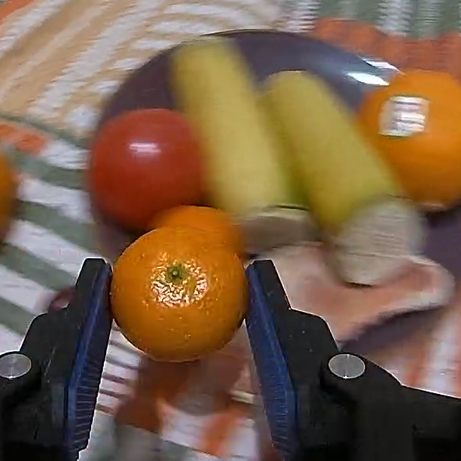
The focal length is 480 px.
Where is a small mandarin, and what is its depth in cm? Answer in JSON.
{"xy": [179, 293], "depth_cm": 10.4}
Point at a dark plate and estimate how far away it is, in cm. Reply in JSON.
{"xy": [460, 242], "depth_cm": 19.2}
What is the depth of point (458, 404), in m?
0.065
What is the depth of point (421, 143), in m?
0.183
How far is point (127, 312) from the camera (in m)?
0.106
